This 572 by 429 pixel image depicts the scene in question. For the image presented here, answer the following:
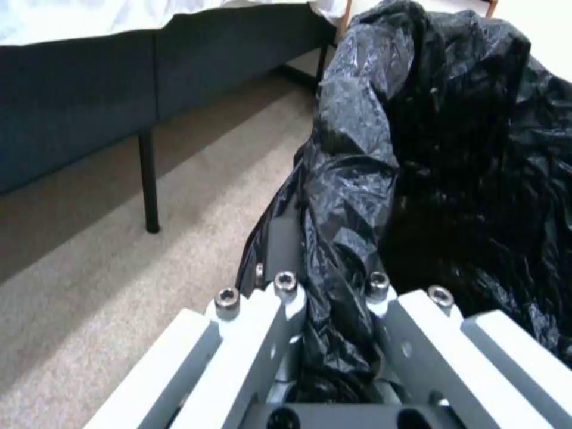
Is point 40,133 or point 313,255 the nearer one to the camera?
point 313,255

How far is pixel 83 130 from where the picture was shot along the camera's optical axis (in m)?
0.39

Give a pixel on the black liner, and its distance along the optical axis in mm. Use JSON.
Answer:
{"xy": [357, 179], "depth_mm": 108}

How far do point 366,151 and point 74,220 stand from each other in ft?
2.19

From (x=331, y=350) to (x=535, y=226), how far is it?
19.2 cm

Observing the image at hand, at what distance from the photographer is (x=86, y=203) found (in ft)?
2.06

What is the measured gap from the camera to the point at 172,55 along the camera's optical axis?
1.574ft

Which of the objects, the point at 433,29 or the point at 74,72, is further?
the point at 74,72

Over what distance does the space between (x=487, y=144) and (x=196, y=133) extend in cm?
85.4

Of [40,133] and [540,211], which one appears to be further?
[40,133]

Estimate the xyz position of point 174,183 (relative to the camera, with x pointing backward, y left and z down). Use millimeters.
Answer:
(-733, 278, -56)

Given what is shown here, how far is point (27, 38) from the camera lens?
268mm

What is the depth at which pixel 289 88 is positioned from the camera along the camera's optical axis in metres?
1.35

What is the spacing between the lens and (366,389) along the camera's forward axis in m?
0.09

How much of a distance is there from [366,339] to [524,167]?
17.3cm

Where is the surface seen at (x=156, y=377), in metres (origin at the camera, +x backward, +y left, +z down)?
(-0.068, 0.030, 0.029)

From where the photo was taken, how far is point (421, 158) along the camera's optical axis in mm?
194

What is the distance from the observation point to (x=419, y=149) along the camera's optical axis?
0.19 metres
